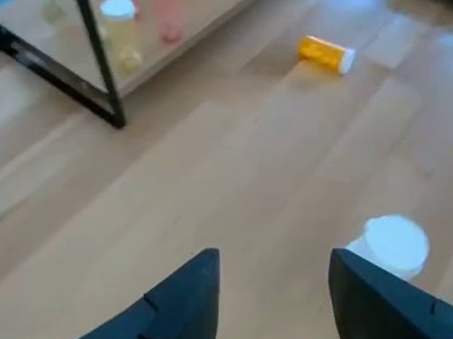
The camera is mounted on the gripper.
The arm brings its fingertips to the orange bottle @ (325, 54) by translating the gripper 9.4 cm to the right, 6.1 cm up and 39.4 cm forward.
